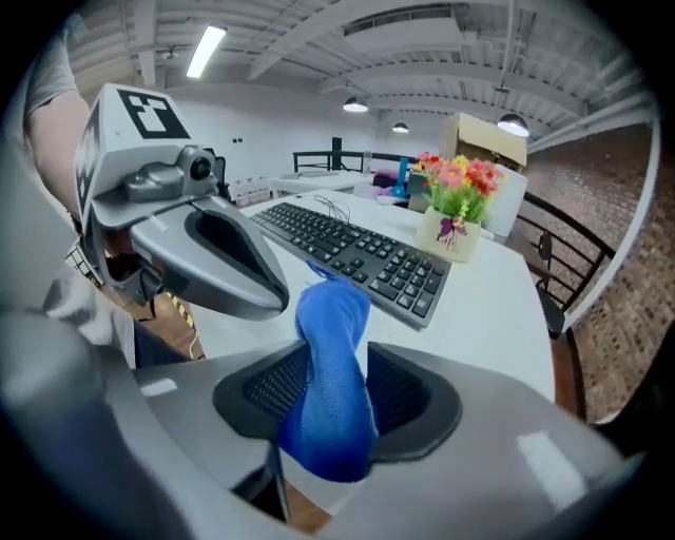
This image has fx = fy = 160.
* **which nearer the surface at [192, 244] vs the surface at [327, 226]:** the surface at [192, 244]
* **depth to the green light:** not in view
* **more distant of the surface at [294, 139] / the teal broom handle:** no teal broom handle in this image
